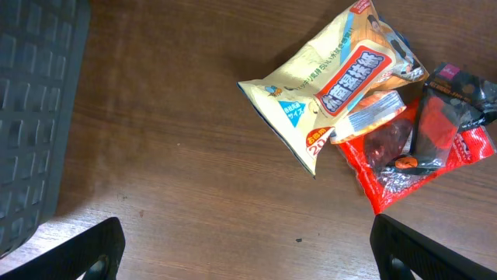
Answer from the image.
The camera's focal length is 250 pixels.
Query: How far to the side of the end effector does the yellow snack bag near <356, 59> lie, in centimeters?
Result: right 12.0
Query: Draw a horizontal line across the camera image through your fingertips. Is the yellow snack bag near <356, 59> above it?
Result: yes
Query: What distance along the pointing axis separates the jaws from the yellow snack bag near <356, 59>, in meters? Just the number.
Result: 0.223
